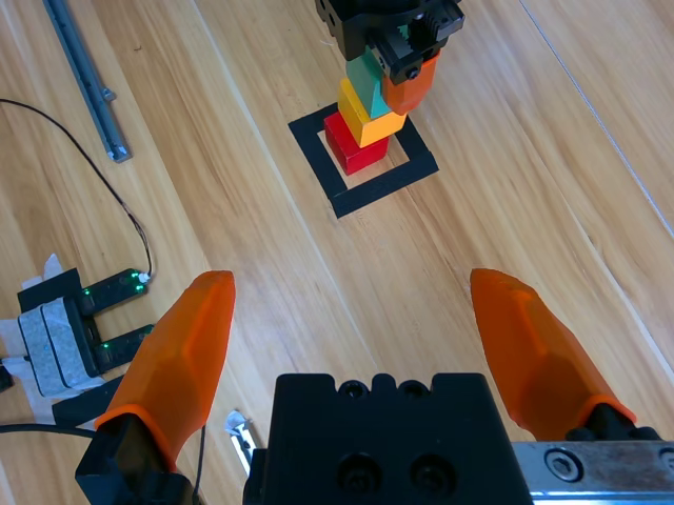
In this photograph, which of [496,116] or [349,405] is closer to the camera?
[349,405]

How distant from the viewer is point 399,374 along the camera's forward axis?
0.347 meters

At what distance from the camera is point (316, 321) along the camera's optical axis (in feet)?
1.164

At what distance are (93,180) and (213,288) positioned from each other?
1.070ft

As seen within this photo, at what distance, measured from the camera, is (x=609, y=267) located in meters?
0.357

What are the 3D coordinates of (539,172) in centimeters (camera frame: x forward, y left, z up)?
(37.1, -18.4, 8.1)

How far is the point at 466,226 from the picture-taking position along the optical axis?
365 mm

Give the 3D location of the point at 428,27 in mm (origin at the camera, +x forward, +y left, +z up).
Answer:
(197, -44, 113)

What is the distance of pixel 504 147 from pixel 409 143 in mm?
88

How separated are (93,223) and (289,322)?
20.0 cm

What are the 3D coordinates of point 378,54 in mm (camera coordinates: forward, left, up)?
(198, -20, 100)

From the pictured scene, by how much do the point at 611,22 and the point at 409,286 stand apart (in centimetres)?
32.3

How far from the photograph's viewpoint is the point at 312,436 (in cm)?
7.0

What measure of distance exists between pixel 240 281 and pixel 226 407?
0.351 ft

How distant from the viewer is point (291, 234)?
367 mm

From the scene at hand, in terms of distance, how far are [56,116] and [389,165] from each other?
31.7 centimetres

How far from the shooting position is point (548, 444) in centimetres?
7.5

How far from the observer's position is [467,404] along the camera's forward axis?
0.076m

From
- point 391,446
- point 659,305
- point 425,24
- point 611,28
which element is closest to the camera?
point 391,446

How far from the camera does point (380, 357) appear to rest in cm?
35.0

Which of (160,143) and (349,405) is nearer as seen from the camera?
(349,405)

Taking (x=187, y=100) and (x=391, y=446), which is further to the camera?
(x=187, y=100)

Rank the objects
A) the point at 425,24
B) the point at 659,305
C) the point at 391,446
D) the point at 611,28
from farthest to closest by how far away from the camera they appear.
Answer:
the point at 611,28 → the point at 659,305 → the point at 425,24 → the point at 391,446
